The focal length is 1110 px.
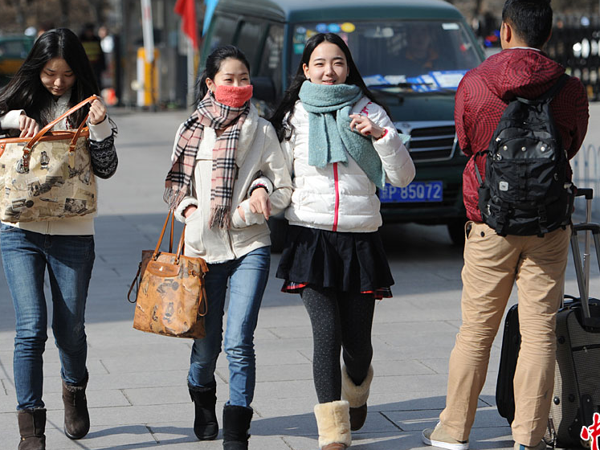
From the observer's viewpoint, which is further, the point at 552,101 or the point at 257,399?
the point at 257,399

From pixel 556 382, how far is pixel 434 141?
14.2ft

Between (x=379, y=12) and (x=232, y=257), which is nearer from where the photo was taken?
(x=232, y=257)

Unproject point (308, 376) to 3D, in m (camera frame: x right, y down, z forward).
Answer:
(0.04, 0.76, 5.60)

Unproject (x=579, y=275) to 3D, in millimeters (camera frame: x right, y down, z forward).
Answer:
(1073, 193, 4268)

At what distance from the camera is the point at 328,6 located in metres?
9.49

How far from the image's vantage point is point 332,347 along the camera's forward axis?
4.34 meters

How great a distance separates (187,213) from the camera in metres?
4.35

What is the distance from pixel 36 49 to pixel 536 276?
6.98 feet

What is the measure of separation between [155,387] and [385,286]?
5.20 ft

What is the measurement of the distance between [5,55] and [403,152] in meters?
29.0

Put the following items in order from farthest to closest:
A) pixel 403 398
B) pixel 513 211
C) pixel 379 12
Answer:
1. pixel 379 12
2. pixel 403 398
3. pixel 513 211

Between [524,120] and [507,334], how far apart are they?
92 centimetres

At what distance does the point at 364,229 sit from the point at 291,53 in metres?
4.99

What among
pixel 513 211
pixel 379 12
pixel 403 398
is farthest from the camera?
pixel 379 12

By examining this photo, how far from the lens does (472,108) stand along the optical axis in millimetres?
4202

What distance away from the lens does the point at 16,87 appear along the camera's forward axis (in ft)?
14.4

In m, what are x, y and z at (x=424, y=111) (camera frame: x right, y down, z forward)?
(0.97, -0.88, 8.64)

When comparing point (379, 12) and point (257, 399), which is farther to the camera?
point (379, 12)

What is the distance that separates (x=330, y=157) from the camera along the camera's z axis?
4.30m

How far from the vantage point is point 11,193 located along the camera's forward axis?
4248mm

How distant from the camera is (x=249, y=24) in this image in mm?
10316

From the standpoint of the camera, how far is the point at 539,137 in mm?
4016
